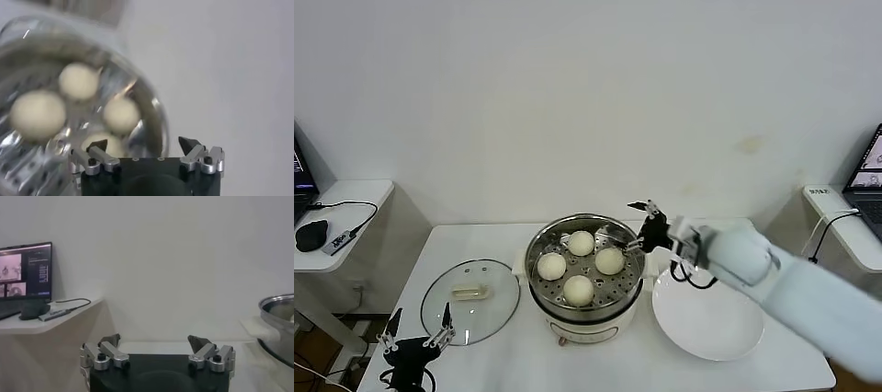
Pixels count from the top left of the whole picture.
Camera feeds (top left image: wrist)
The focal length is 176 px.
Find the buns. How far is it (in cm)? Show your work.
Location: (38, 114)
Edge pixels: (21, 134), (56, 94)
Span in the image = sqrt((56 - 21)^2 + (134 - 94)^2) = 53 px
Real span ≈ 7.7 cm
Distance from the camera = focal length * real span / span in the image = 176 * 7.7 / 53 = 25.6 cm
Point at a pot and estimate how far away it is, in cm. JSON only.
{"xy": [65, 117], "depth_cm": 29.8}
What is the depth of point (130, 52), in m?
0.77
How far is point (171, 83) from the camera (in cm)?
60.2
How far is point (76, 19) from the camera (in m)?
0.74
